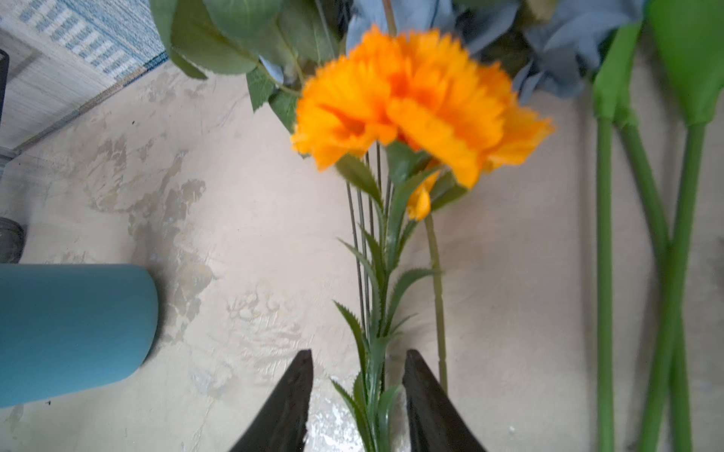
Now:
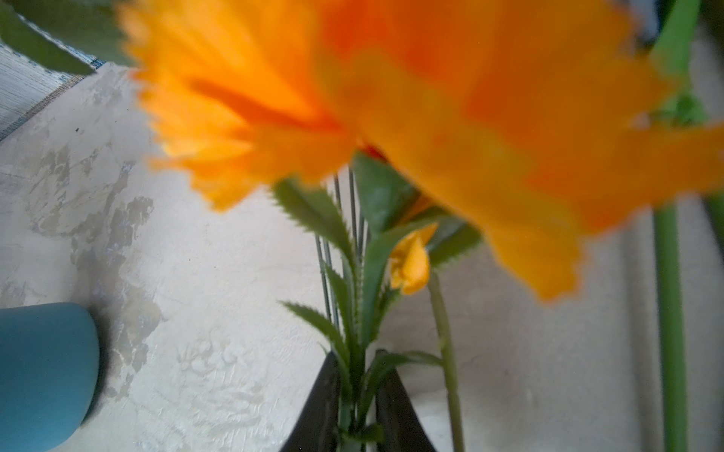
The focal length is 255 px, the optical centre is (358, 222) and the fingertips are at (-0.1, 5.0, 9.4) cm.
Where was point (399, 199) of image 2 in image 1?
[413, 167]
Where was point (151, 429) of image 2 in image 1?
[204, 365]
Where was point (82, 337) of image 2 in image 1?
[144, 292]
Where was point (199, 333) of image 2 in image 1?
[246, 288]
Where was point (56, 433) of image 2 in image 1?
[120, 370]
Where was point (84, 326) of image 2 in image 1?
[145, 283]
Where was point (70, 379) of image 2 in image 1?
[133, 323]
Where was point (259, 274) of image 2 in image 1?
[299, 240]
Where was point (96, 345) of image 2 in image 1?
[156, 299]
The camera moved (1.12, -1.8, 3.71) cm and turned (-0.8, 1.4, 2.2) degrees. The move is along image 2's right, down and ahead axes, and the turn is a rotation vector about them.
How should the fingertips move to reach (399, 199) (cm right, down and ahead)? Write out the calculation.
Match in image 1: (413, 167)
Lens distortion: small, but non-square pixels can throw off triangulation
Depth ~ 7.3 cm
Right of the camera = (x - centre x) * depth / focal length = (399 - 358) * 7.3 / 255 = 1.2 cm
Down from the camera = (y - centre y) * depth / focal length = (199 - 222) * 7.3 / 255 = -0.7 cm
From the fingertips = (right, down, depth) - fingertips = (1.2, -0.7, 7.3) - (-0.1, 5.0, 9.4) = (1.3, -5.7, -2.1) cm
Is that point where the fingertips would close? no
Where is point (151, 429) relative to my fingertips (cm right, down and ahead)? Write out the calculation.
Match in image 1: (204, 365)
Lens distortion: small
Corrected for the turn = (204, 365) rotated by (0.8, -1.4, -2.2) degrees = (202, 368)
Shift in y = 368 - 429 = -61 px
Pixels from centre = 368 - 222 = 146 px
Depth = (focal length * move down - pixels from centre * move ahead) / shift = (255 * (-1.8) - 146 * 3.71) / (-61) = (-459 - 541.66) / (-61) = -1000.66 / (-61) = 16.4 cm
Right of the camera ~ -13.3 cm
Down from the camera ~ 12.5 cm
From the fingertips = (right, down, depth) - fingertips = (-13.3, 12.5, 16.4) - (-0.1, 5.0, 9.4) = (-13.2, 7.5, 7.0) cm
Is that point where the fingertips would close? no
